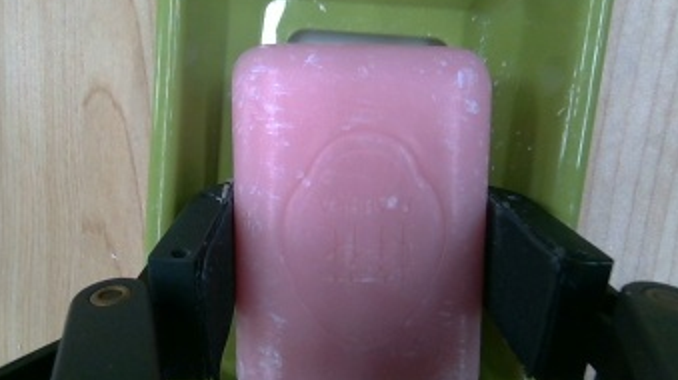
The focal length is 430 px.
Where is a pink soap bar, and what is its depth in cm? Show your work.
Location: (361, 117)
Edge pixels: (237, 227), (483, 227)
Span in the image = 483 - 237 = 246 px
Physical span ≈ 4.5 cm
Distance = focal length × physical span / span in the image = 430 × 4.5 / 246 = 7.9 cm
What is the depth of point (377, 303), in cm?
7.9
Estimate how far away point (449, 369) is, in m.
0.08
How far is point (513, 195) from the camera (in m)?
0.08
